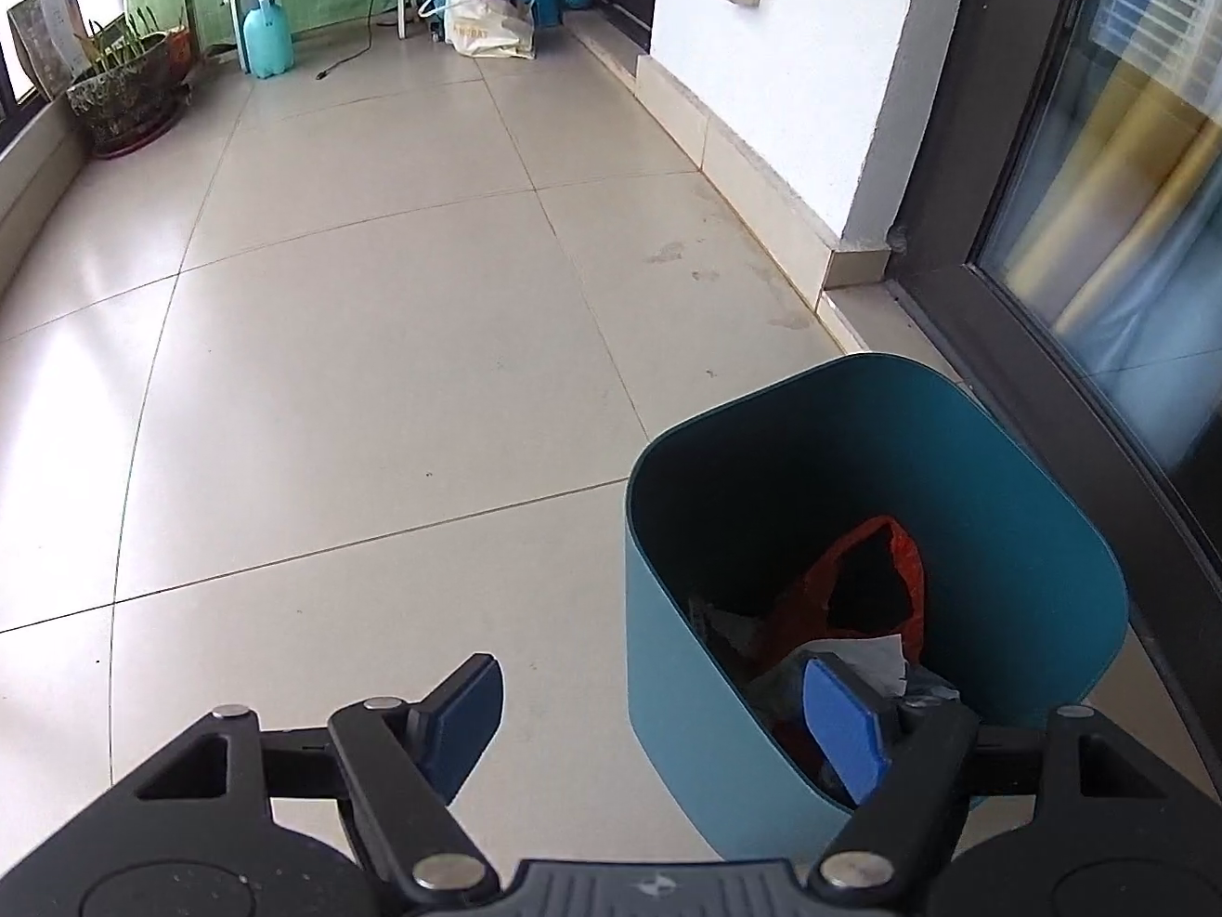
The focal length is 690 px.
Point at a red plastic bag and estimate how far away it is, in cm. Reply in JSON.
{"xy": [802, 613], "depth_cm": 48.2}
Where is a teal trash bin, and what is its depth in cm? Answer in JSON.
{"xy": [741, 496], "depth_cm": 43.3}
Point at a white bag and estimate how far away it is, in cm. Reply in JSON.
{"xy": [483, 26], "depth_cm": 136.0}
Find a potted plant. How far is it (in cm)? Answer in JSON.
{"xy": [132, 98], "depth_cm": 108.5}
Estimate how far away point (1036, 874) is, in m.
0.054
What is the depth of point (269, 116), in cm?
122.6
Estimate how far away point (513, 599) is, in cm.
60.6
